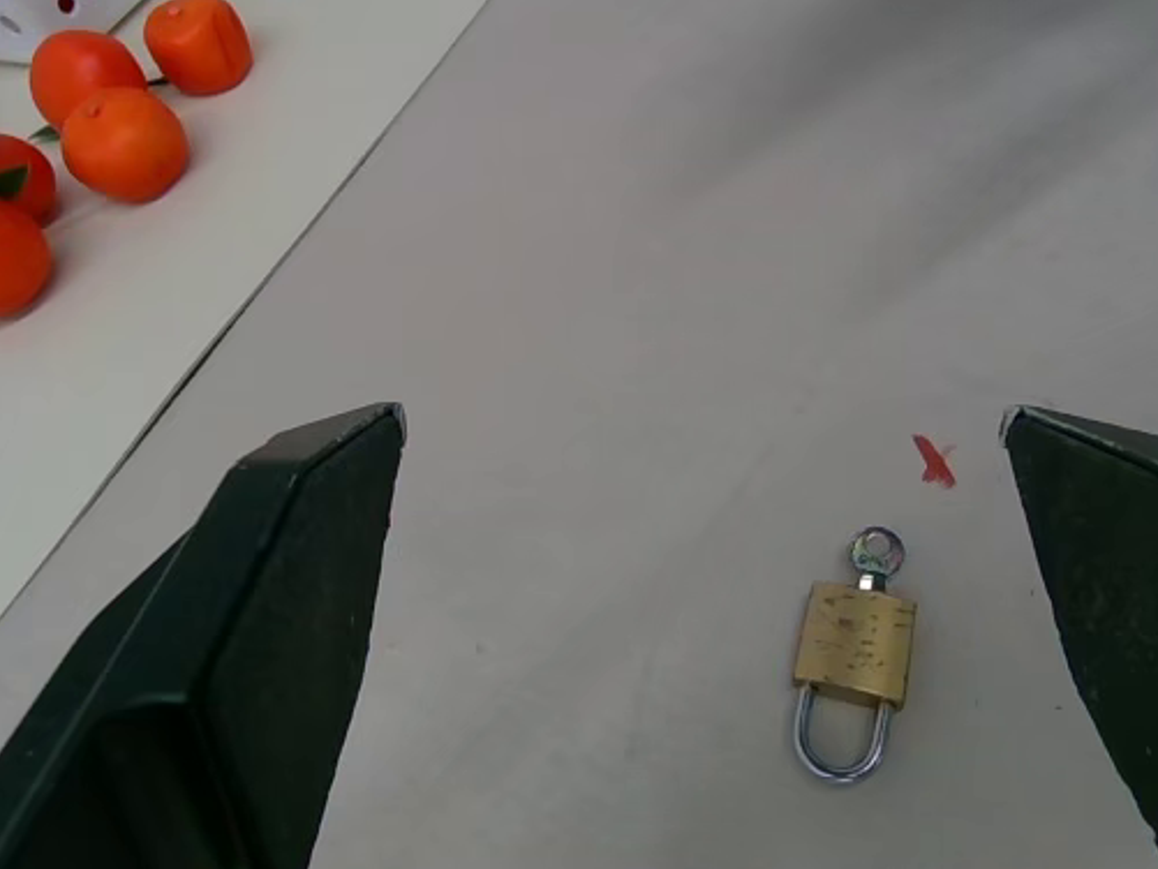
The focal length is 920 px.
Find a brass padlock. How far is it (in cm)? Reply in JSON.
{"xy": [851, 659], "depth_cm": 18.3}
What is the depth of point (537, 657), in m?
0.20
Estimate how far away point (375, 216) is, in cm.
29.1
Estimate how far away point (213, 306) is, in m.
0.28
